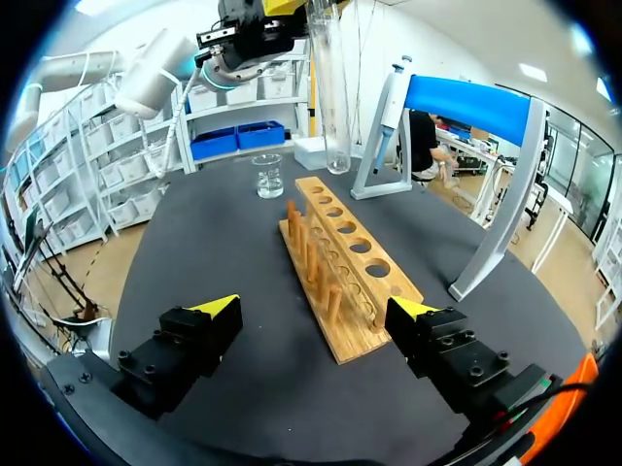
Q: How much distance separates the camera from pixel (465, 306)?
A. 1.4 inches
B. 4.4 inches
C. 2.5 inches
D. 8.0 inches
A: D
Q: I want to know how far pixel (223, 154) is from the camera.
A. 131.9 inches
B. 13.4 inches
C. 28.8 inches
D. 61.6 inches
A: D
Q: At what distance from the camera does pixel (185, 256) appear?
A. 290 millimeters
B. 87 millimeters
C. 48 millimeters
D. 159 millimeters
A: A
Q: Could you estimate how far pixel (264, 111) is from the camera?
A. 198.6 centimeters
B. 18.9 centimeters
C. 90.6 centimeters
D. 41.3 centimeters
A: A
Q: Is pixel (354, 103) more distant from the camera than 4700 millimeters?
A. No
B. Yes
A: A
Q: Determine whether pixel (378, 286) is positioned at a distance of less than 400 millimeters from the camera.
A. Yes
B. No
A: A
